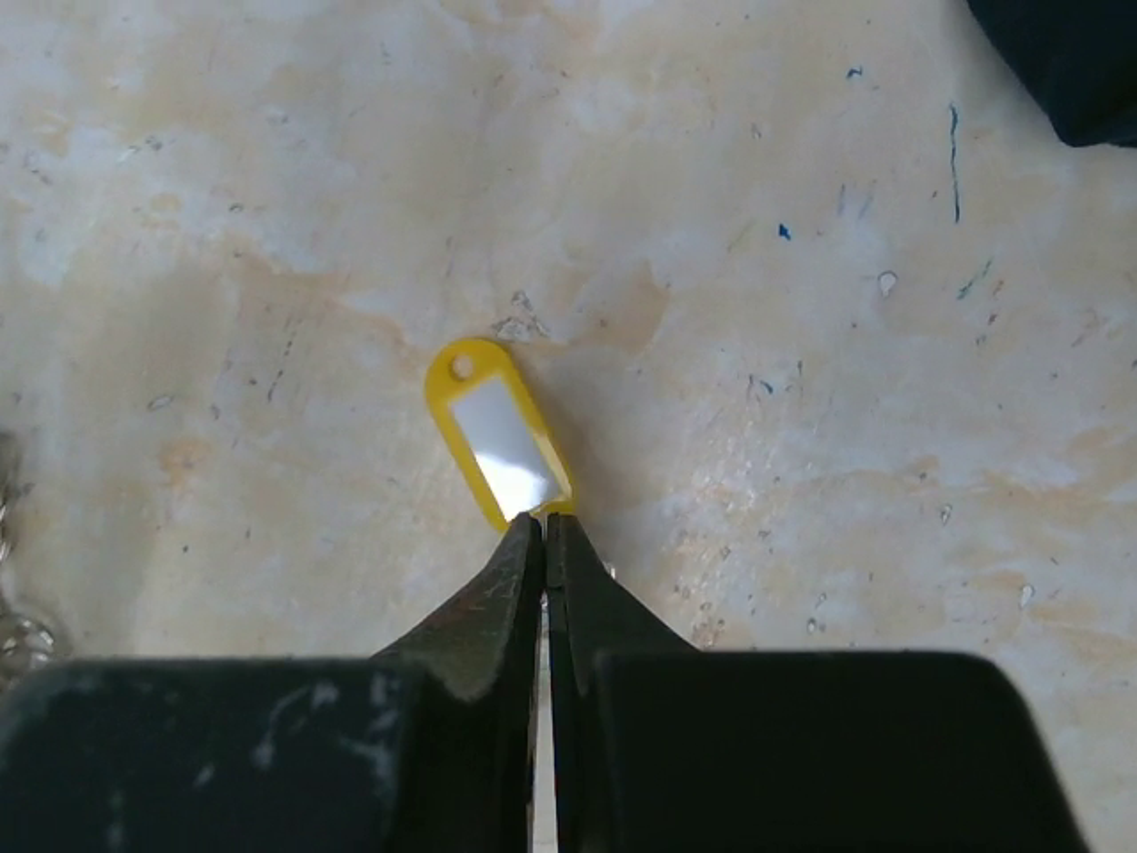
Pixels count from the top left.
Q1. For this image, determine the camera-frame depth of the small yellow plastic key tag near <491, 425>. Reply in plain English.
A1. The camera sees the small yellow plastic key tag near <491, 425> at a depth of 156mm.

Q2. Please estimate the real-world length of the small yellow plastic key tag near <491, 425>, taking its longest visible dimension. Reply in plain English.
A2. The longest visible dimension of the small yellow plastic key tag near <491, 425> is 42mm.

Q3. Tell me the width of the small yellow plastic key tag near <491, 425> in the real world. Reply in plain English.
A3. The physical width of the small yellow plastic key tag near <491, 425> comes out to 22mm.

